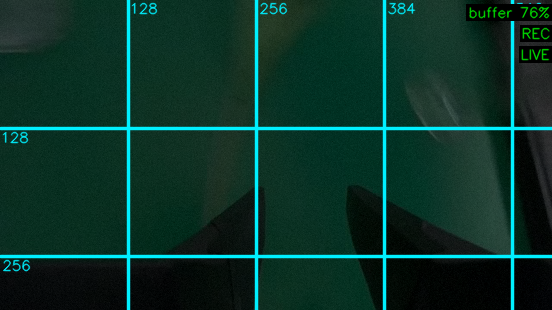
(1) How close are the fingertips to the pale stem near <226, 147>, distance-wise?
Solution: Approx. 90 millimetres
